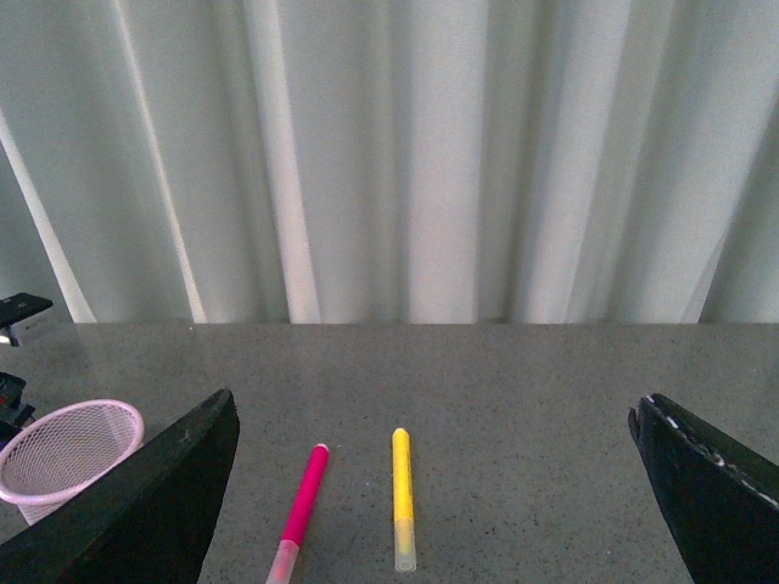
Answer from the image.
Shift the hand to face the pink pen: how much over and up or down? A rough figure will do. Left by 8 centimeters and down by 27 centimeters
Seen from my wrist camera, is the yellow marker above or below my line, and how far? A rough figure will do. Down by 27 centimeters
How far is the yellow marker in front of your fingers, counting only the gripper's forward direction? A rough figure will do. Approximately 24 centimeters
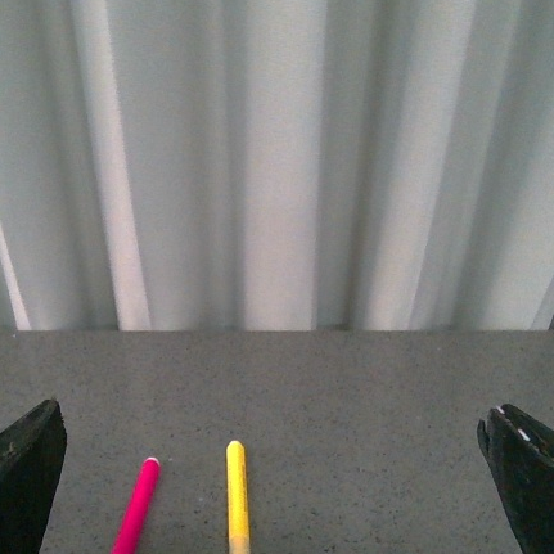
Shift the hand to face the pink pen: how much over and up or down? A rough figure will do. Left by 8 centimeters and down by 27 centimeters
Seen from my wrist camera, is the yellow marker above or below my line, and how far? A rough figure will do. Down by 27 centimeters
How far is the pink pen in front of your fingers, counting only the gripper's forward direction? A rough figure will do. Approximately 15 centimeters
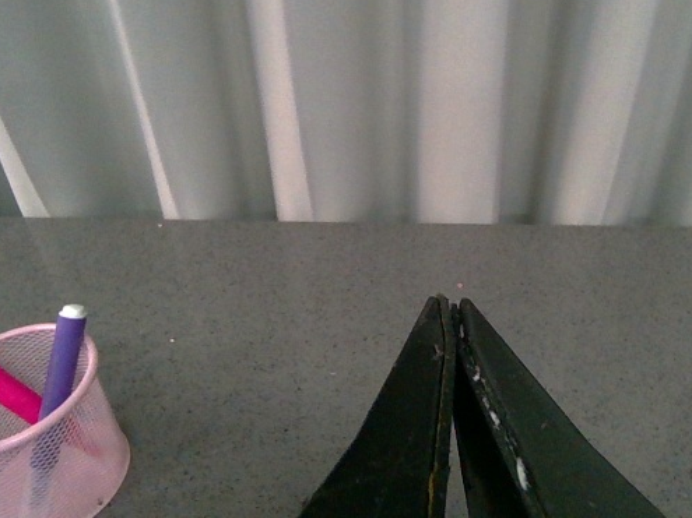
Shift the hand to face the pink cup: how much over and up or down? A rough figure will do. Left by 19 centimeters and down by 22 centimeters
How far is the pink cup in front of your fingers, counting only the gripper's forward direction? A rough figure will do. Approximately 11 centimeters
